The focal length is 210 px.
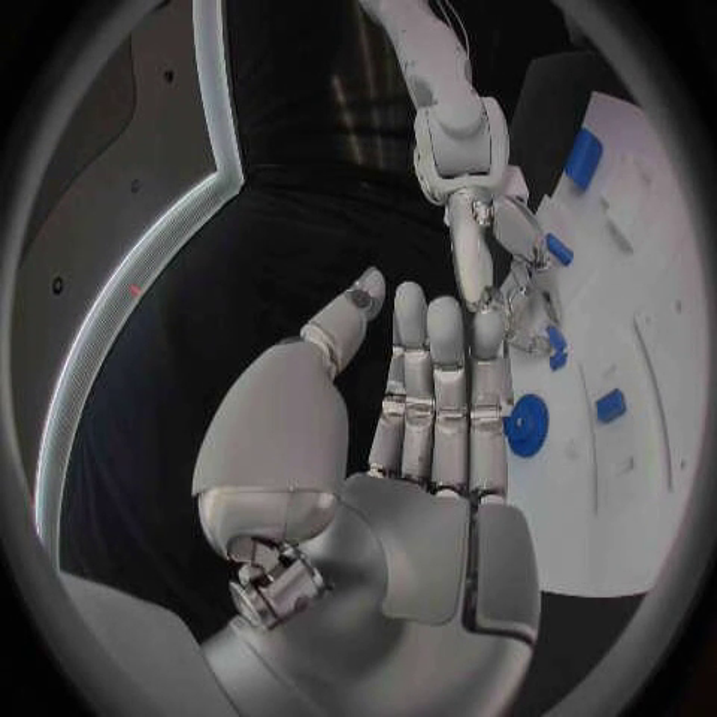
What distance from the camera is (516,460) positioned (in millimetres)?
201

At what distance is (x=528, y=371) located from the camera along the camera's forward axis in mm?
221
